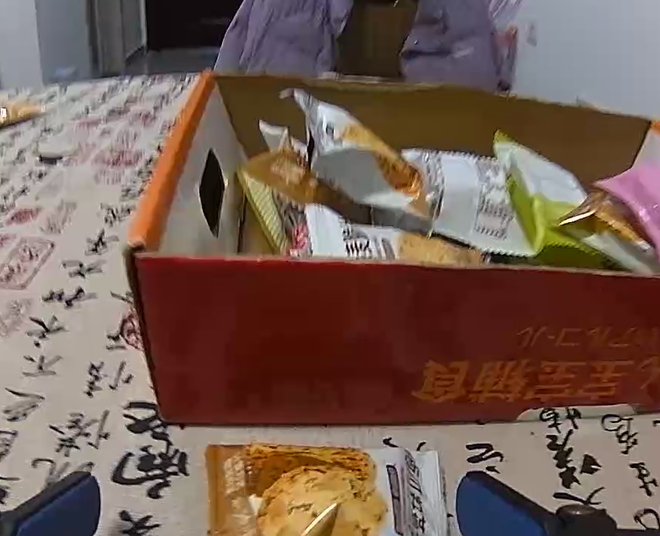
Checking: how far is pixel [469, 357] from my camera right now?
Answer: 17.4 centimeters
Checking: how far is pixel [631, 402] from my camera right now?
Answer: 19.9 centimeters
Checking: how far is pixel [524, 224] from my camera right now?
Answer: 25.1 centimeters
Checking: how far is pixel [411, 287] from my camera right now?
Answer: 15.6 centimeters
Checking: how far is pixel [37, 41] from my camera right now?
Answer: 223.1 centimeters
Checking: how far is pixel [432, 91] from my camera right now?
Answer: 34.9 centimeters
